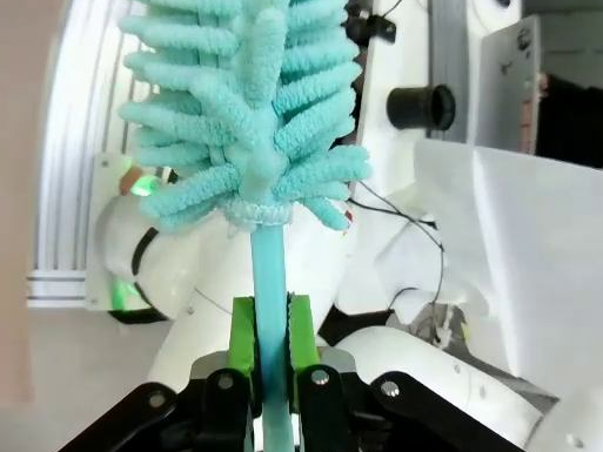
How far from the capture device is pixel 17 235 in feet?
1.28

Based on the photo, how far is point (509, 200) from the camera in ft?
1.81

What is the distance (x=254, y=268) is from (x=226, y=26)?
68 millimetres

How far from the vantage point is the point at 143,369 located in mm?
1421

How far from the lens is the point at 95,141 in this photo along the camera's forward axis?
55.4 centimetres

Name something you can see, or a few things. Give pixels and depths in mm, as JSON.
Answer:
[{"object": "teal fluffy duster", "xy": [250, 74], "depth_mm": 95}]

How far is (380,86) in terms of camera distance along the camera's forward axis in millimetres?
740

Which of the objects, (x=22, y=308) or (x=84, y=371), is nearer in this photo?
(x=22, y=308)

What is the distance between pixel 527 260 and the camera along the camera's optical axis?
0.58 m

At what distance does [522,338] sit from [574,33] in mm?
2180

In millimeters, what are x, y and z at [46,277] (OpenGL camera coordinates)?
(-371, -77, -544)

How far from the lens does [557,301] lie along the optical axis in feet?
1.85

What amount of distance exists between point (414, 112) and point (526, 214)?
28.5 centimetres

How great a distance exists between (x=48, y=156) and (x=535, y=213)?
671 mm

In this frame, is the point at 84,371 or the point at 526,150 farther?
the point at 84,371

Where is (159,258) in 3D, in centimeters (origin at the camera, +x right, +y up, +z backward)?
(-14.3, -3.4, -41.5)

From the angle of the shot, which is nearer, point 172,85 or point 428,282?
point 172,85

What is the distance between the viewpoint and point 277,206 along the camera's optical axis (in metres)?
0.11
